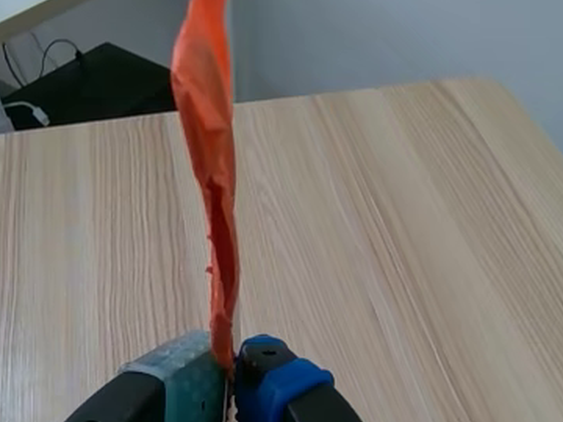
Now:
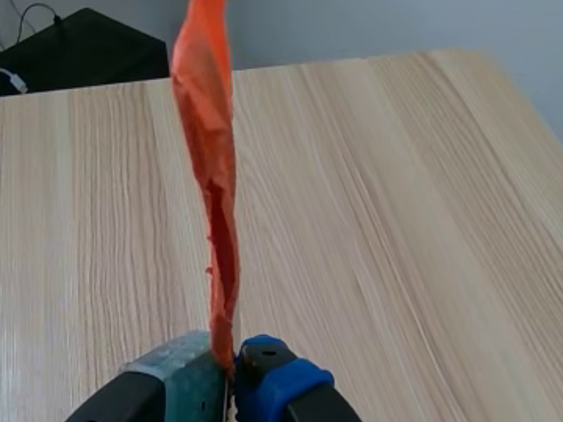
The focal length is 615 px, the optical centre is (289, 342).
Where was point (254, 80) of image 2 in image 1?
[269, 111]
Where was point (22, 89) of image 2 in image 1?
[45, 122]
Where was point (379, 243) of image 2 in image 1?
[394, 269]
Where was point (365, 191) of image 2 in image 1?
[380, 218]
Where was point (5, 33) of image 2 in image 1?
[28, 68]
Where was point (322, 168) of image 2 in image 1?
[338, 195]
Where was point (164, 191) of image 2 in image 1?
[183, 220]
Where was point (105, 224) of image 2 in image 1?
[125, 252]
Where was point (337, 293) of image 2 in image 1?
[352, 319]
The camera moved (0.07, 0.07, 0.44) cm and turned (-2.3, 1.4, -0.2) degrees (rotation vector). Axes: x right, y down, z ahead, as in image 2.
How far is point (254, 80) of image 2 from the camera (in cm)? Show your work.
In image 1: (269, 111)
Lens distortion: small
Corrected for the turn = (269, 111) rotated by (2.3, -1.4, 0.2) degrees = (254, 82)
Shift in y = 82 - 80 = 2 px, too small to triangulate
Depth by eye ≈ 66.1 cm
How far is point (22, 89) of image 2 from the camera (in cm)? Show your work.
In image 1: (45, 122)
Lens distortion: small
Corrected for the turn = (45, 122) rotated by (2.3, -1.4, 0.2) degrees = (24, 90)
Shift in x = 24 - 22 = 2 px, too small to triangulate
Depth by eye ≈ 106.5 cm
